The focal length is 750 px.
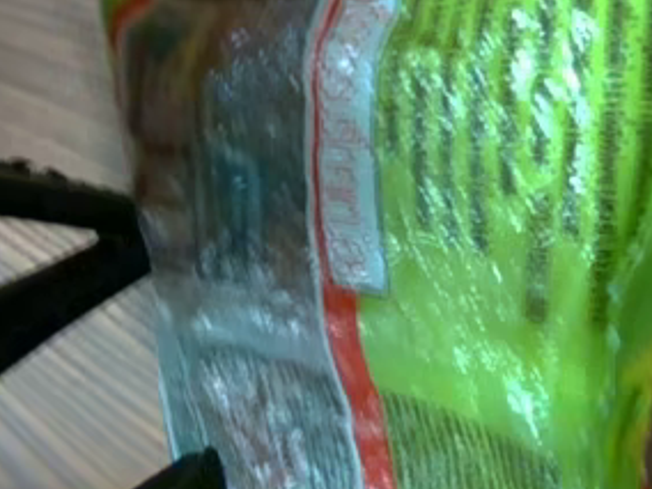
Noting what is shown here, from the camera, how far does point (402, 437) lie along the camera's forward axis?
14.1 centimetres

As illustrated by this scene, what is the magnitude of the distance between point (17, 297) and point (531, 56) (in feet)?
0.460

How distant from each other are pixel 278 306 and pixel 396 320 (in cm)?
3.0

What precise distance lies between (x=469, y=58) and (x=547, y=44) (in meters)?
0.013

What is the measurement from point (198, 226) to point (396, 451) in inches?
2.46

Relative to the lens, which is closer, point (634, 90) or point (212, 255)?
point (634, 90)

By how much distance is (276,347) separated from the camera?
158 millimetres

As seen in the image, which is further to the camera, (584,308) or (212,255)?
(212,255)

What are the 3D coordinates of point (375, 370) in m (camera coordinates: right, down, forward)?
(0.010, 0.023, 0.140)

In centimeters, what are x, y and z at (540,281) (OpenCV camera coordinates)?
(3.2, 0.5, 10.6)

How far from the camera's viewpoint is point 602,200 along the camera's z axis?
95 mm

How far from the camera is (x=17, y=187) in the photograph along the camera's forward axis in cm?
17.8

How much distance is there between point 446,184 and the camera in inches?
4.51

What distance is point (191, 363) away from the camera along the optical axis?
18.3 cm

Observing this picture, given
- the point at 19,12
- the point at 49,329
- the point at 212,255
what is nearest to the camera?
the point at 212,255

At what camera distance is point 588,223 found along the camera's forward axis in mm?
97

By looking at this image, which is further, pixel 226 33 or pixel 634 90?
pixel 226 33

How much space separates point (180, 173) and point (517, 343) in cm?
8.5

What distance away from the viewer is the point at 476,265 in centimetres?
11.5

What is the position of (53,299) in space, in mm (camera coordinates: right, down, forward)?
(-62, 13, 190)

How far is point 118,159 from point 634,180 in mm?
167

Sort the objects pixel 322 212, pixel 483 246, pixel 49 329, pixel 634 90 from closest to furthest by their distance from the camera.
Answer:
pixel 634 90
pixel 483 246
pixel 322 212
pixel 49 329

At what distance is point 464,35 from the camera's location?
0.350ft
